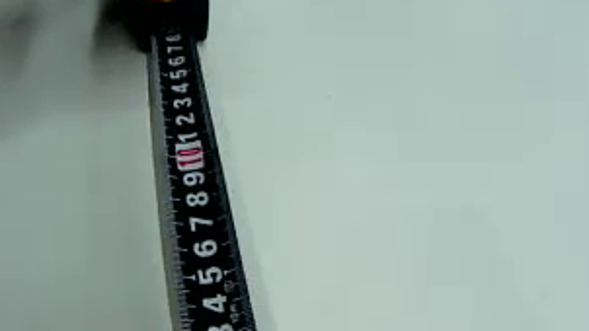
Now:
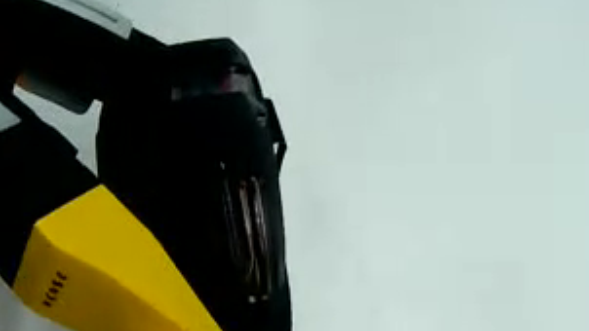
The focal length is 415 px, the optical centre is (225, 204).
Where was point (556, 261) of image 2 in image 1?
[409, 19]
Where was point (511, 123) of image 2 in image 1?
out of view
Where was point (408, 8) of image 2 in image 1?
out of view
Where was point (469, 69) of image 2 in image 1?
out of view
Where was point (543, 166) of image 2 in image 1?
out of view
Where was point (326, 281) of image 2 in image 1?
[236, 13]
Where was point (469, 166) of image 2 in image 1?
out of view
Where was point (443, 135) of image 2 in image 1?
out of view
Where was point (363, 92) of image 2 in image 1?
out of view
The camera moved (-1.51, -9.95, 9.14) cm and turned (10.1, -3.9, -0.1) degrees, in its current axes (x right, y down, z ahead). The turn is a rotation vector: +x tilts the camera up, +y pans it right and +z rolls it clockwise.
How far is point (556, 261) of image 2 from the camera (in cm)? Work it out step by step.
In image 1: (409, 19)
Lens distortion: too large to triangulate
Depth by eye ~ 13.7 cm
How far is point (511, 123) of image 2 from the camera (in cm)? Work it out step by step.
In image 1: out of view, so can't triangulate
Depth by eye ~ 19.4 cm
